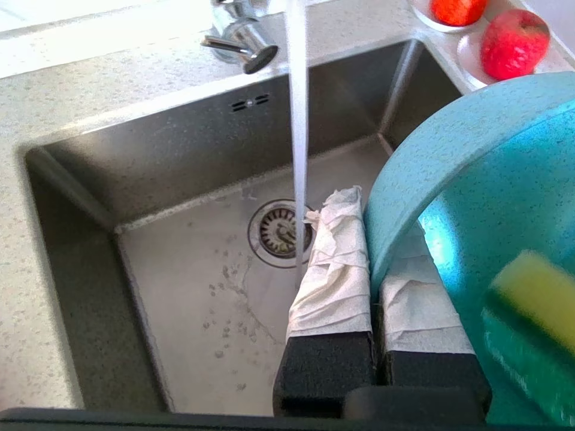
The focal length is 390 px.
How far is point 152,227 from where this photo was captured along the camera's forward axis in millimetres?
620

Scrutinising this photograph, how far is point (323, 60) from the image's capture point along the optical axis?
0.50 meters

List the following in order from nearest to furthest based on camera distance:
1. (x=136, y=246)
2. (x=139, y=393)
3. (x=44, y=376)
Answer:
(x=44, y=376), (x=139, y=393), (x=136, y=246)

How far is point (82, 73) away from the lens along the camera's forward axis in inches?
18.32

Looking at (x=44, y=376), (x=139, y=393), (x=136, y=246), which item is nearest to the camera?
(x=44, y=376)

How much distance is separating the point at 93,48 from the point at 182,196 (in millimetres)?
227

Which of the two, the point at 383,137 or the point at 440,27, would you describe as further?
the point at 383,137

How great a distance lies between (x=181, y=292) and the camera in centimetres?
57.9

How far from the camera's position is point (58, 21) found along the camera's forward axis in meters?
0.46

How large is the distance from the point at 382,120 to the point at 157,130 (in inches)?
14.67

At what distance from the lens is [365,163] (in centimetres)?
67.7

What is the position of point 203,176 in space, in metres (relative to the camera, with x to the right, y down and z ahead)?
(-0.123, -0.059, 0.597)

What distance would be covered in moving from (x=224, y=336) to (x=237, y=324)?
23 mm

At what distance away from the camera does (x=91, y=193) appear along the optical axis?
0.53 m

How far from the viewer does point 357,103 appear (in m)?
0.60

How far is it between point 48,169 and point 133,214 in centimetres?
16.1

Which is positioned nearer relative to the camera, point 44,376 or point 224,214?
point 44,376

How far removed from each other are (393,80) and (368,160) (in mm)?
145

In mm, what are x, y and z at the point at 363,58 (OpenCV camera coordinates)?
(105, -214, 526)

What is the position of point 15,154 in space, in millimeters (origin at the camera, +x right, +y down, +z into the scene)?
(-272, -62, 417)

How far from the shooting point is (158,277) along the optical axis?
23.13 inches

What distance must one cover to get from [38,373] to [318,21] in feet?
1.65

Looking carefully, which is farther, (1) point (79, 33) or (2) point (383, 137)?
(2) point (383, 137)
